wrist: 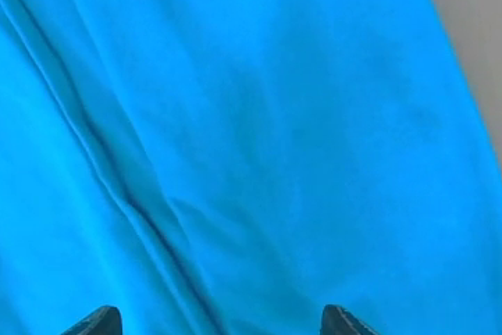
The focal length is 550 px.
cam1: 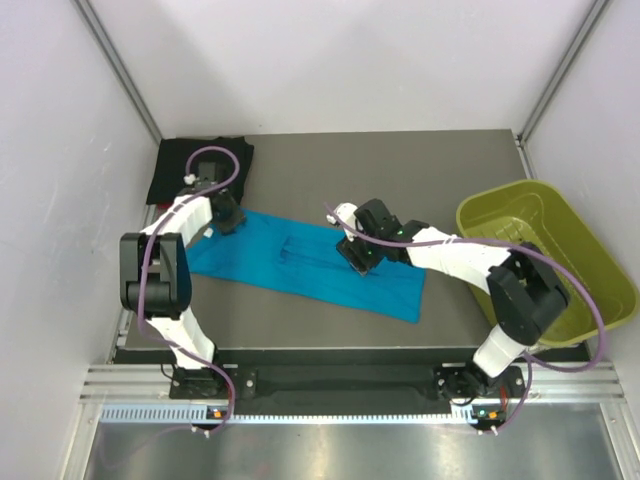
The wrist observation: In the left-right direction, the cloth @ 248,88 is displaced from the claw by 0.9 cm right.
